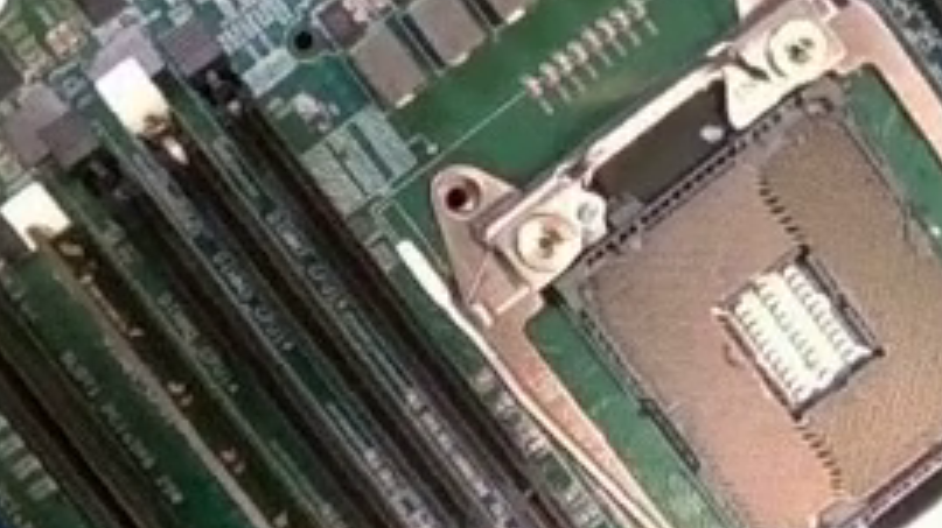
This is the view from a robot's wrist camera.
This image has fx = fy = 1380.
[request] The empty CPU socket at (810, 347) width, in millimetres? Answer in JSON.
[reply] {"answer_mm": 48}
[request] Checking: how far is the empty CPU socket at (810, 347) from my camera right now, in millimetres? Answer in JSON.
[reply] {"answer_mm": 207}
